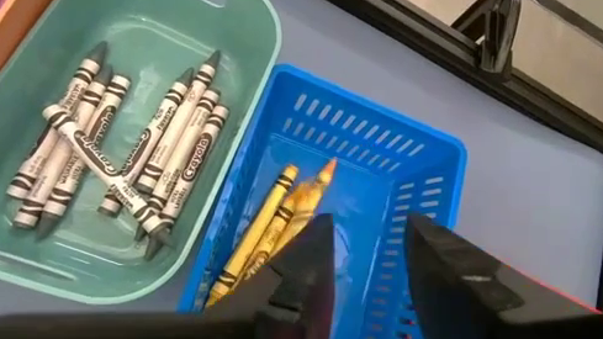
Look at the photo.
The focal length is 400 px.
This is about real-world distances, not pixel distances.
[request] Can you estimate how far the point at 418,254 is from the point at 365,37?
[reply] About 8.6 inches
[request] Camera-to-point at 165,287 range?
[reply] About 8.3 inches
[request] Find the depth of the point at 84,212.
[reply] About 8.1 inches
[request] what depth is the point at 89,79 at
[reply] About 8.5 inches
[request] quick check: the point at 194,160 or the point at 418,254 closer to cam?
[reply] The point at 418,254
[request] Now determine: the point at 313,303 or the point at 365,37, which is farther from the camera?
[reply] The point at 365,37
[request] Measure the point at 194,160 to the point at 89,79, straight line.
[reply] About 2.7 inches
